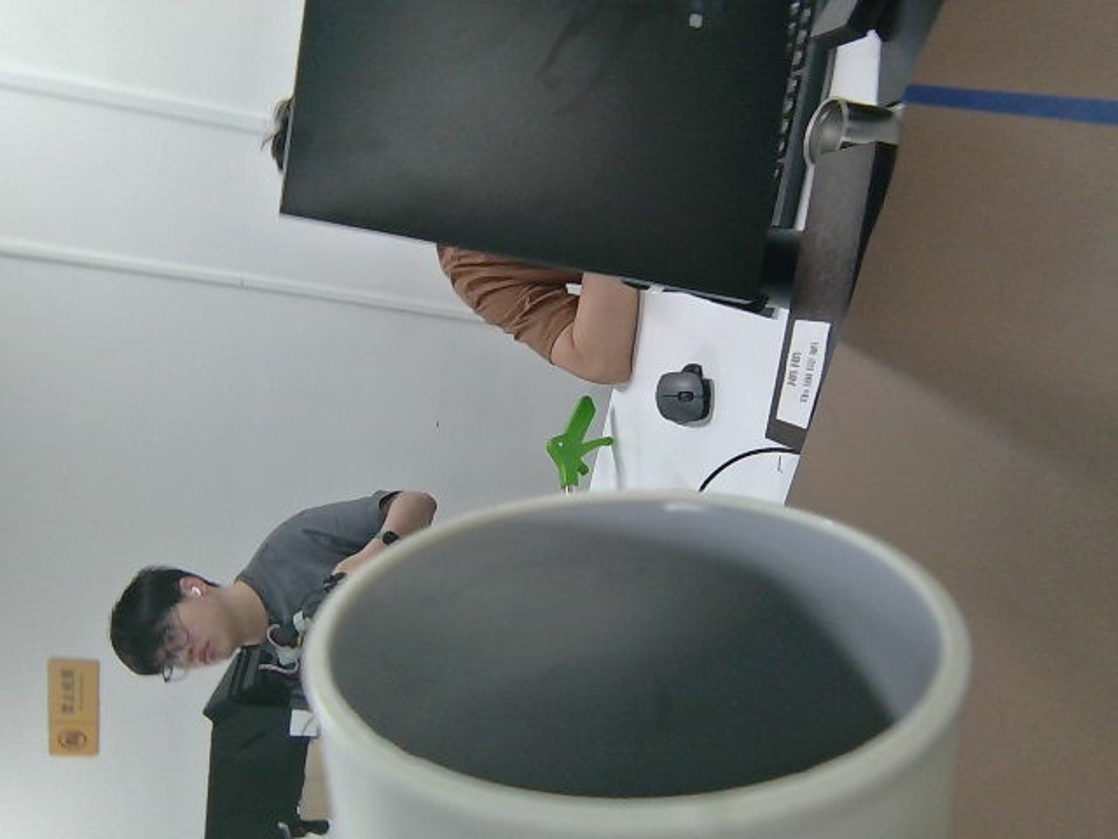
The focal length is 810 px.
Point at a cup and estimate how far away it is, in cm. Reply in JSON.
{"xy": [591, 665], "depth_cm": 14.7}
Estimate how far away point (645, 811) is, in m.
0.083
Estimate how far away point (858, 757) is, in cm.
8.5
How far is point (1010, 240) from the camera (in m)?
0.386
